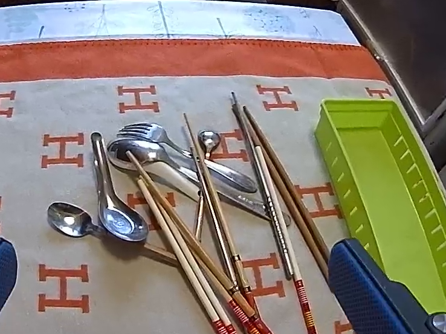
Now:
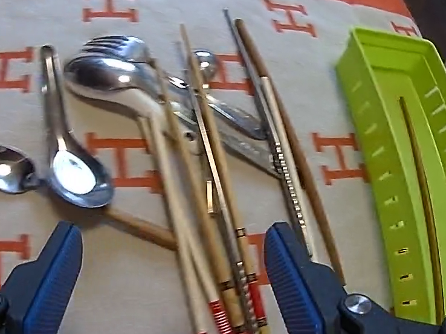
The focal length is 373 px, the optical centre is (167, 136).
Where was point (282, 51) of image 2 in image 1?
[271, 124]
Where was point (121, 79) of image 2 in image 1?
[149, 155]
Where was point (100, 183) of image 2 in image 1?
[138, 227]
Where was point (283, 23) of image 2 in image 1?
[271, 103]
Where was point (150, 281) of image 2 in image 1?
[175, 294]
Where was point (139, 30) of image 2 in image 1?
[161, 118]
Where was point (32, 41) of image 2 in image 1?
[82, 129]
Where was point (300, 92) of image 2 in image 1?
[285, 155]
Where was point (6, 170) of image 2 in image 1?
[71, 220]
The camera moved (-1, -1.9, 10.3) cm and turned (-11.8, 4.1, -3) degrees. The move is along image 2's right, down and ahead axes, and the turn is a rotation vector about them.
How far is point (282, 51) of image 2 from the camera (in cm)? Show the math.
Same point in image 1: (271, 124)
Lens distortion: too large to triangulate
Estimated depth: about 31.4 cm
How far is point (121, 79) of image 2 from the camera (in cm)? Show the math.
Same point in image 1: (149, 155)
Lens distortion: small
Corrected for the turn = (149, 155) rotated by (11.8, -4.1, 3) degrees = (123, 76)
Shift in y = 76 - 79 = -3 px, too small to triangulate
Estimated depth: about 25.8 cm
